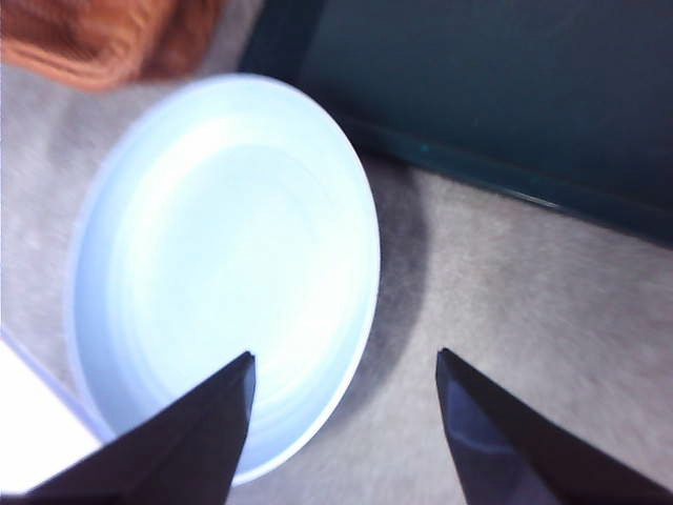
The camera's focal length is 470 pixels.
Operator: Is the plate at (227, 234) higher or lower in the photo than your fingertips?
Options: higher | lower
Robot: higher
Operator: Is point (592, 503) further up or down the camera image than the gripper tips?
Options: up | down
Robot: down
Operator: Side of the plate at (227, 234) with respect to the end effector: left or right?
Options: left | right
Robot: left
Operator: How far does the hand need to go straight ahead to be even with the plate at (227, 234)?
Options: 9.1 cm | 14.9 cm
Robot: 14.9 cm
